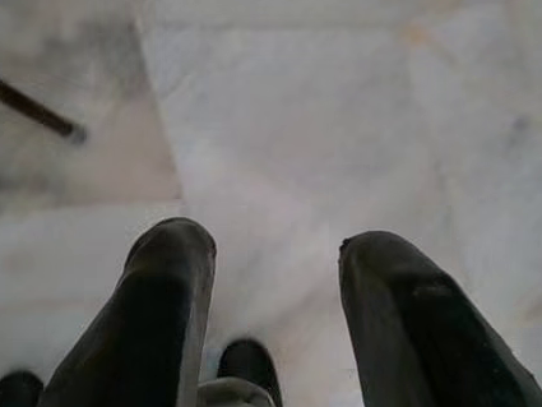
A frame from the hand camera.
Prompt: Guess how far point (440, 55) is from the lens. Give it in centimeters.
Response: 68.7

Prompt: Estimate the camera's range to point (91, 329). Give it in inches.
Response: 3.0

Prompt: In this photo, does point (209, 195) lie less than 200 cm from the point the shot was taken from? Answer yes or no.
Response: yes

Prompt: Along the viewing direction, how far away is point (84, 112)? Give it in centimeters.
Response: 66.1

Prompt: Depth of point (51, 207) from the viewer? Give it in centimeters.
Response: 65.1

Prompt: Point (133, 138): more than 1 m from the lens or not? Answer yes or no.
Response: no

